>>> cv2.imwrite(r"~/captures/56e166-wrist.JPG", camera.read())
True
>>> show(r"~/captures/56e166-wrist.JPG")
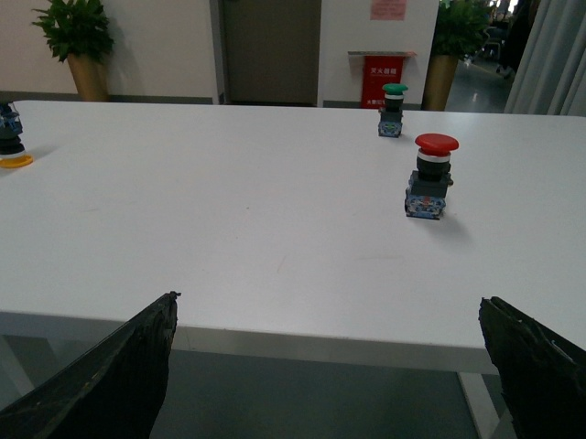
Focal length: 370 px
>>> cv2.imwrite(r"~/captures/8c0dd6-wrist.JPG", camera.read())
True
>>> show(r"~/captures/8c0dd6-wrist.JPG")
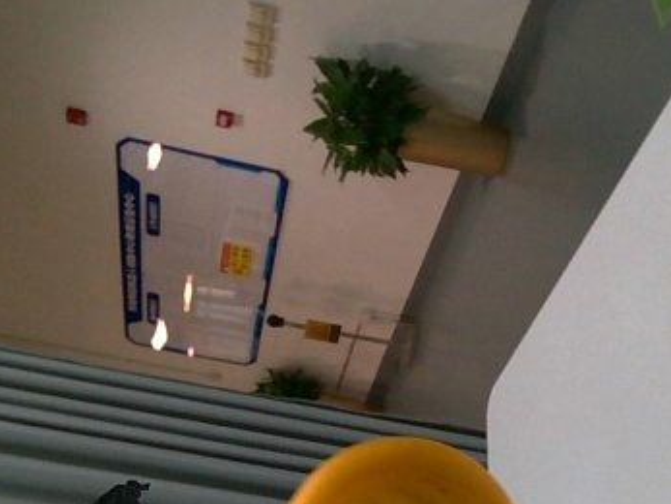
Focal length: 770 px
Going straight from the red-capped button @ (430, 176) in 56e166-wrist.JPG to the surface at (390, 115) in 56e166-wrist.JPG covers 27 cm.
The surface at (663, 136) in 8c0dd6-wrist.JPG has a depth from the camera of 55 cm.
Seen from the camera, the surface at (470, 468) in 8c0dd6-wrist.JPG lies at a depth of 11 cm.
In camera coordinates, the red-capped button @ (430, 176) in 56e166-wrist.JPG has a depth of 33 cm.
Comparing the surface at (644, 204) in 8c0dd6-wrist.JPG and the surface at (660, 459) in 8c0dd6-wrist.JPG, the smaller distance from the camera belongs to the surface at (660, 459) in 8c0dd6-wrist.JPG.
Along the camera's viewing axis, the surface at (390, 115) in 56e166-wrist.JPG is 56 cm out.
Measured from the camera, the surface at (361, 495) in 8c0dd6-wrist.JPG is 11 cm away.
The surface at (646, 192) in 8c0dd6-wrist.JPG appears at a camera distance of 56 cm.
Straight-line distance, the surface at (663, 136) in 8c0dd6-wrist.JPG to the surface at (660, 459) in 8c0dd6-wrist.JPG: 24 cm.
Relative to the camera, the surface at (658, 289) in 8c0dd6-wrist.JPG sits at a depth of 51 cm.
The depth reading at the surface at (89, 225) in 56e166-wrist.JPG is 35 cm.
